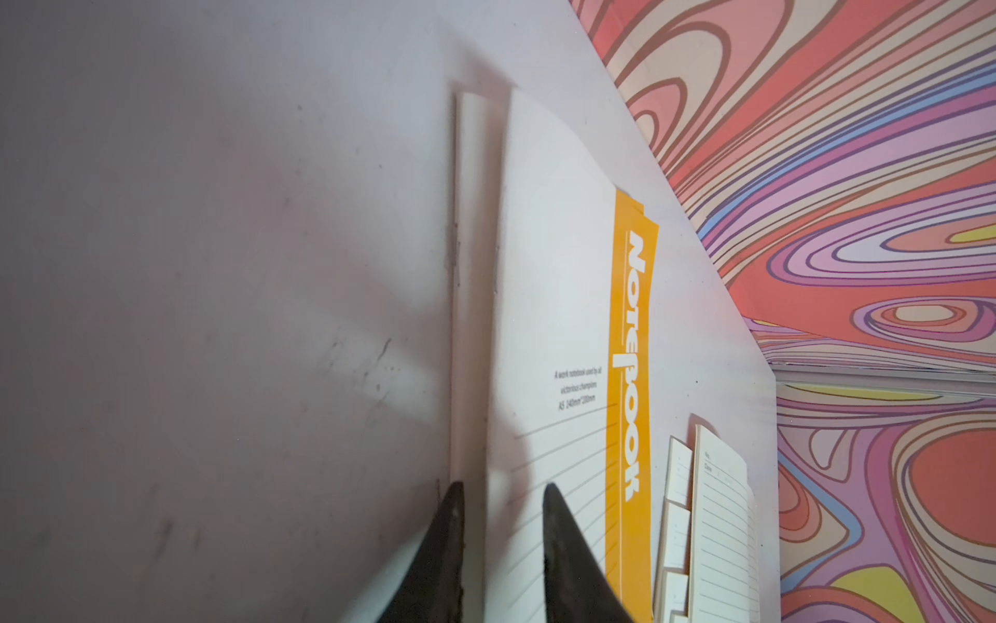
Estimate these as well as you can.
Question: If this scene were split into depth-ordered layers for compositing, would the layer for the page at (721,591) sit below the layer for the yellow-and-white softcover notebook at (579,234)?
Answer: yes

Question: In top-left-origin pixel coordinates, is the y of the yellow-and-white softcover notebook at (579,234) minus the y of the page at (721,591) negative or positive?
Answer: negative

